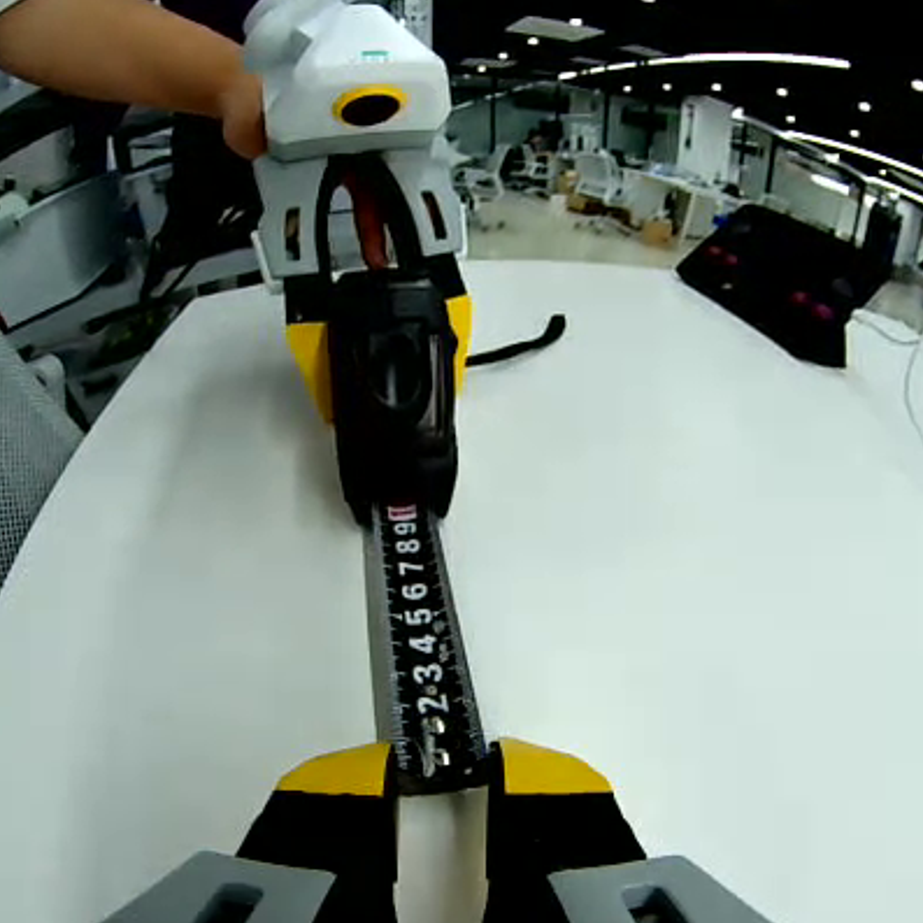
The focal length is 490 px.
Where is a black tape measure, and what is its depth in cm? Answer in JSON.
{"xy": [435, 733], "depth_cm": 11.6}
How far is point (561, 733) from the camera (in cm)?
12.8
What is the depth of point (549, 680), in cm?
14.2
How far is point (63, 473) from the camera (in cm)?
22.4
